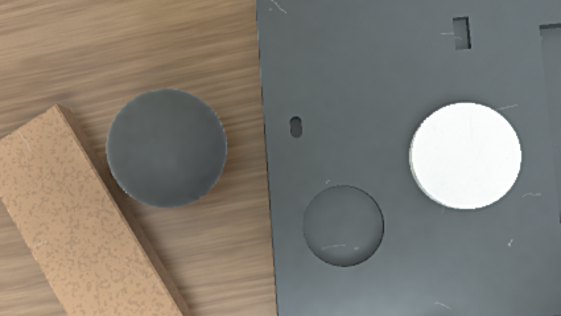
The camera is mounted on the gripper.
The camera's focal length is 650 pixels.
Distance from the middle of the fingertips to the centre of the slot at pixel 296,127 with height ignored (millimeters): 80
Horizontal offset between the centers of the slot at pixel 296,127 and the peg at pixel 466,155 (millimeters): 57
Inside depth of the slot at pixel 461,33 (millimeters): 4
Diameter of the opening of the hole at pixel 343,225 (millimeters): 28
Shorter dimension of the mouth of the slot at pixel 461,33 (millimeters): 5
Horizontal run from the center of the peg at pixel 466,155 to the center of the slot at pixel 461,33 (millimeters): 43
